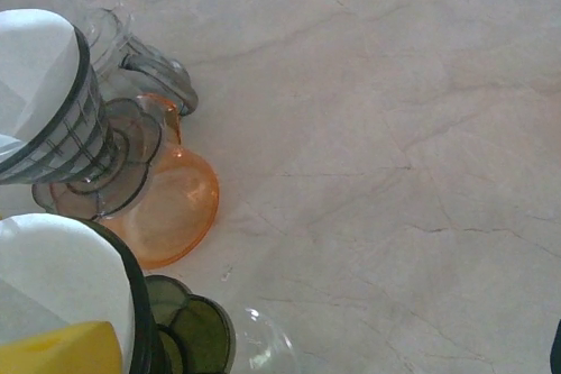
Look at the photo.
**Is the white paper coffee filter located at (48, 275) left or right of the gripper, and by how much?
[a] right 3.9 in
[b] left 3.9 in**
b

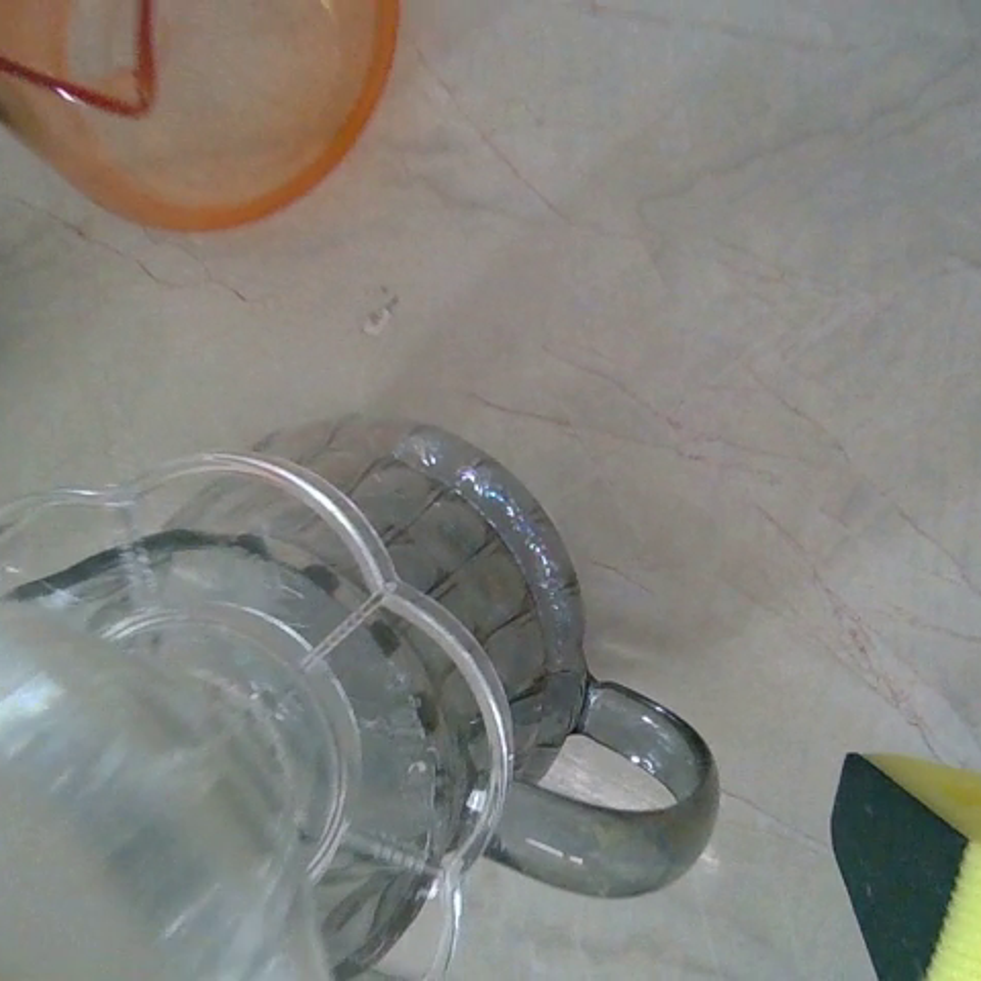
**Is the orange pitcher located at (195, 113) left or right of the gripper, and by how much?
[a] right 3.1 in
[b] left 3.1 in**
b

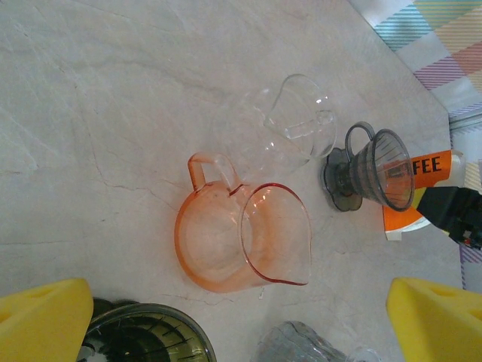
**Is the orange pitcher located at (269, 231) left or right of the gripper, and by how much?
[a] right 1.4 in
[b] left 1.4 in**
a

